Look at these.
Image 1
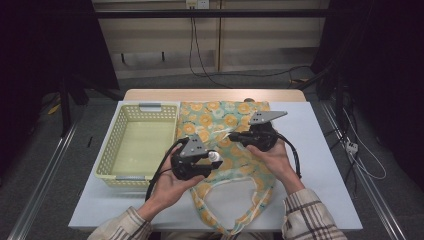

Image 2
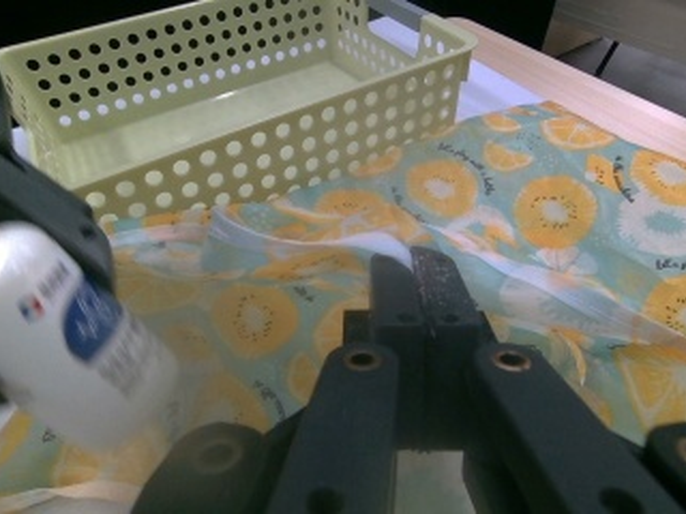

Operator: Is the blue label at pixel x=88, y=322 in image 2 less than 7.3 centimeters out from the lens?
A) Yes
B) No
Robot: B) No
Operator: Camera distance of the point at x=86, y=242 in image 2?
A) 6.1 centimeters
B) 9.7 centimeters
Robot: B) 9.7 centimeters
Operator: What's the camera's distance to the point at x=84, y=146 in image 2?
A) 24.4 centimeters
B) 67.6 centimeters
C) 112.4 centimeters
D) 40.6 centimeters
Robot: D) 40.6 centimeters
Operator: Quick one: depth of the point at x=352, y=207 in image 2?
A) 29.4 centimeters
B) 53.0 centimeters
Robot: A) 29.4 centimeters
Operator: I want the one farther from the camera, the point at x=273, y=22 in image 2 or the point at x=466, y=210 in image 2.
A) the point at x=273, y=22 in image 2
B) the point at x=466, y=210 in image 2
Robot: A) the point at x=273, y=22 in image 2
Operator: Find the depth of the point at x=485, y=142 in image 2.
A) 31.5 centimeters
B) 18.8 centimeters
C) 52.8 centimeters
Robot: A) 31.5 centimeters
